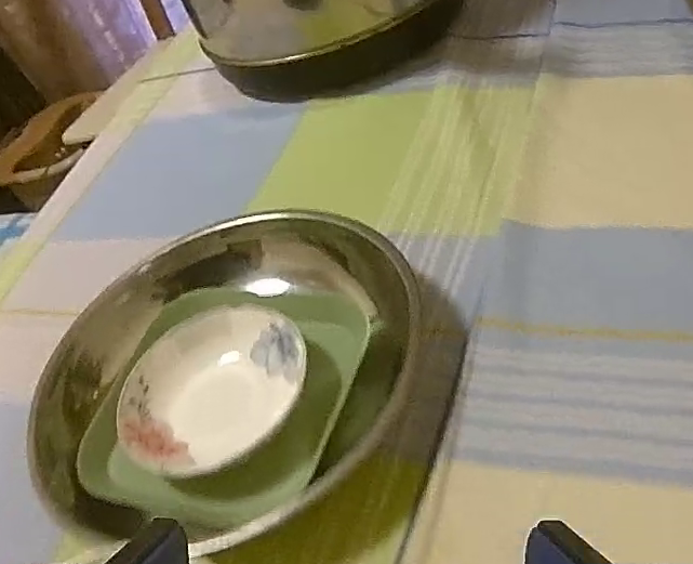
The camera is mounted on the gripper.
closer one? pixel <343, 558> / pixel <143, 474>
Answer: Pixel <343, 558>.
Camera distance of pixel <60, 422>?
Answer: About 40.6 cm.
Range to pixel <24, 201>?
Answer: About 200.1 cm.
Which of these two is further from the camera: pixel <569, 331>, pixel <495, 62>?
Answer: Pixel <495, 62>.
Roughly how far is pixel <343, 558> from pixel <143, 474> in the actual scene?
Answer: About 12.3 cm.
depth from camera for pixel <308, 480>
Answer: About 34.6 cm.
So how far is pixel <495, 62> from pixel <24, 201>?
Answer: About 172.2 cm.
